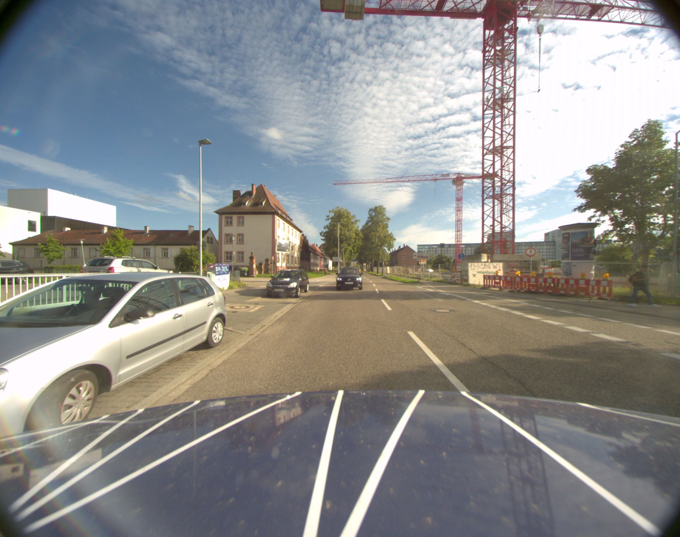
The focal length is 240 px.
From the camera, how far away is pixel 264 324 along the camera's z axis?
23.4 ft

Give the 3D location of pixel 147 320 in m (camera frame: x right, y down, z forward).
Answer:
(-2.91, 0.74, 3.57)

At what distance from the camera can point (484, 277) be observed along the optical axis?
57.6ft

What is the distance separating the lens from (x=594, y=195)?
510 inches

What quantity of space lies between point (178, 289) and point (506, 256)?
24211 millimetres

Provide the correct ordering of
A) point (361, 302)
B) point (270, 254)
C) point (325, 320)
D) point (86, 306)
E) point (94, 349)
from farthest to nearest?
point (270, 254), point (361, 302), point (325, 320), point (86, 306), point (94, 349)

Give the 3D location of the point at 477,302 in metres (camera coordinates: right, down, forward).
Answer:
(5.94, 1.37, 10.45)

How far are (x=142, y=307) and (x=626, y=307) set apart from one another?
54.8 ft

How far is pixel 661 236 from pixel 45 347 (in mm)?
22642

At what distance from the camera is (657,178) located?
13142 mm

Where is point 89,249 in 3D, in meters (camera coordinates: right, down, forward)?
(-48.60, -4.15, 46.12)

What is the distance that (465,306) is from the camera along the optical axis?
9451 millimetres

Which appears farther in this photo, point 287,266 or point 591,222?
point 287,266

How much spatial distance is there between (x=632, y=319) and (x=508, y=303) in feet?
11.4

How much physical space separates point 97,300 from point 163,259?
51583 mm

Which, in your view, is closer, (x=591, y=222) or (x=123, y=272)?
(x=123, y=272)

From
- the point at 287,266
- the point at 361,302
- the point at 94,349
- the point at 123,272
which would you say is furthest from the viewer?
the point at 287,266

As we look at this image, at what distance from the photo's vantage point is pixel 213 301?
15.5 feet

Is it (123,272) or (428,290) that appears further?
(428,290)

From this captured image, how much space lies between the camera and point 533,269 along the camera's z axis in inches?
819

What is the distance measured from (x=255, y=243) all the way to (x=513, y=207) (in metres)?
38.9

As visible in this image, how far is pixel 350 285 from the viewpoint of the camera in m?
17.2

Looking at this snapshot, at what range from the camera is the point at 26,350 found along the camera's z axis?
2.20 metres
